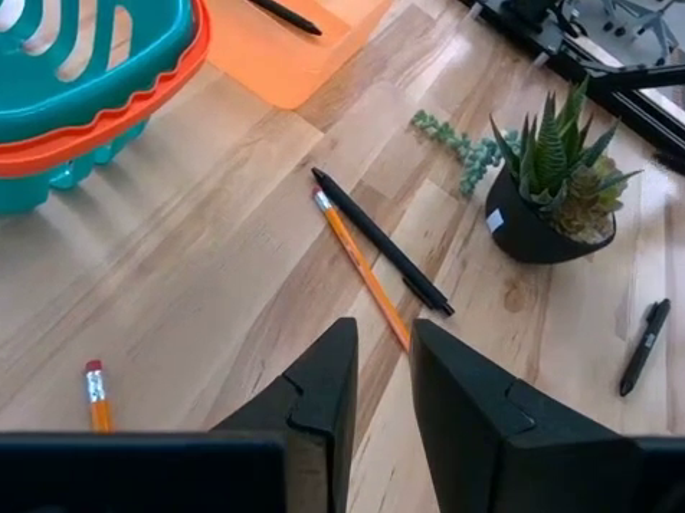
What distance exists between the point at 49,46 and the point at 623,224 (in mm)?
547

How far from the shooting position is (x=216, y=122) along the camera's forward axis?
34.7cm

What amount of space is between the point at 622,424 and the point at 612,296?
12.5cm

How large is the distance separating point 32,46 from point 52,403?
0.805 feet

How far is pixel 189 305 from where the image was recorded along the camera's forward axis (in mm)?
266

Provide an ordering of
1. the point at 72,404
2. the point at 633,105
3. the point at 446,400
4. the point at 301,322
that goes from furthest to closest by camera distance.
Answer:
the point at 633,105
the point at 301,322
the point at 72,404
the point at 446,400

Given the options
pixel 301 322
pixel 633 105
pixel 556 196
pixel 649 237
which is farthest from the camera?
pixel 633 105

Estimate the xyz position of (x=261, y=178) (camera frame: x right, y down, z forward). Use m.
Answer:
(-0.058, -0.056, 0.335)

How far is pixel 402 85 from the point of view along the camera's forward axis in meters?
0.471

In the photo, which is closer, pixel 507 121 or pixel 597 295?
pixel 597 295

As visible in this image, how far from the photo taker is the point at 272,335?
0.276 metres

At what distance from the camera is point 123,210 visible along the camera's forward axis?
0.920 feet

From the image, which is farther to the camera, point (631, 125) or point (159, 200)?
point (631, 125)

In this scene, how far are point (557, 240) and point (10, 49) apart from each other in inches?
15.97

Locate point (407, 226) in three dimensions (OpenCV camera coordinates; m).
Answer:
(0.052, -0.024, 0.368)

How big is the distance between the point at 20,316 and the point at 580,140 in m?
0.361

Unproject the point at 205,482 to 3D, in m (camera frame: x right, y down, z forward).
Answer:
(-0.010, 0.017, 0.035)

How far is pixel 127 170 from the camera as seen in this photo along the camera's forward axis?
29.6cm

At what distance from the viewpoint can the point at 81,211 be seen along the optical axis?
0.270 metres

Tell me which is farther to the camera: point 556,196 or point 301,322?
point 556,196

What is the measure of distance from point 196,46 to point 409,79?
0.279 metres

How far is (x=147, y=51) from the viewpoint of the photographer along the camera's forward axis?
0.742 feet

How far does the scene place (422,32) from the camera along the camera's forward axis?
0.544m
